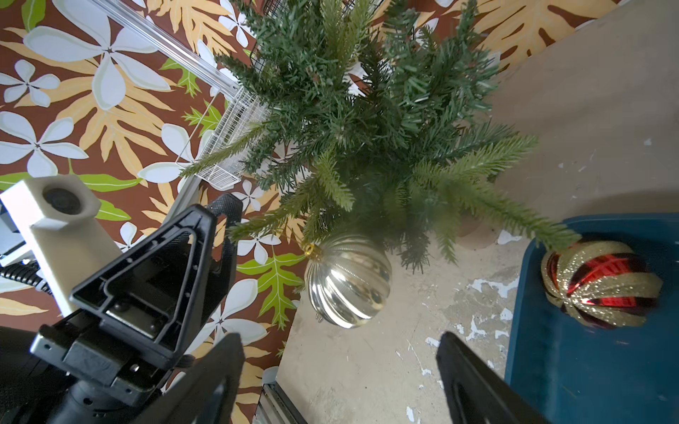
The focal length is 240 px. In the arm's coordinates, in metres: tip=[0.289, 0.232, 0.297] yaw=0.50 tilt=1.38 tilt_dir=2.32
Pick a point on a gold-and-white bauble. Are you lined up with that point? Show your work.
Gold-and-white bauble: pixel (347, 276)
Going straight down, the gripper lands at: (583, 419)
Offset right in the image ≈ -0.037 m
Offset up in the image ≈ 0.062 m
Image right, in the arm's axes = (cos(yaw), sin(yaw)) = (cos(0.50), sin(0.50)) = (0.878, 0.479)
Image up, in the arm's axes = (-sin(yaw), cos(yaw)) = (-0.479, 0.878)
Move = offset right · image right + offset up · image up = -0.037 · (0.878, 0.479) + 0.062 · (-0.479, 0.878) = (-0.062, 0.037) m
Target = tip + move = (0.289, 0.232) + (-0.062, 0.037) = (0.227, 0.269) m
Length of the move = √((-0.062)² + 0.037²) = 0.072 m
Lined up (within 0.02 m)? 0.072 ≥ 0.02, so no
